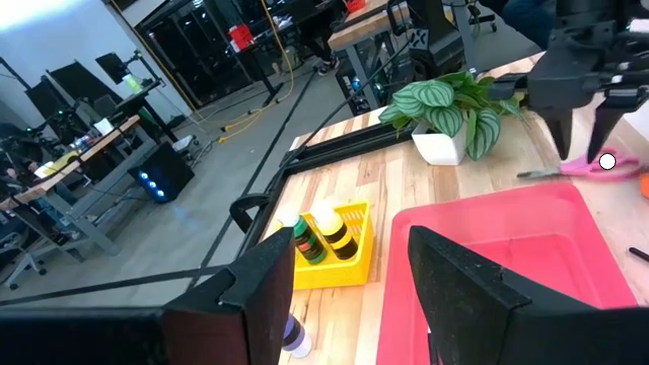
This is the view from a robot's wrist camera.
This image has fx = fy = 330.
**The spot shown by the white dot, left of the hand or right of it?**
right

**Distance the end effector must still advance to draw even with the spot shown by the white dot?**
11.3 in

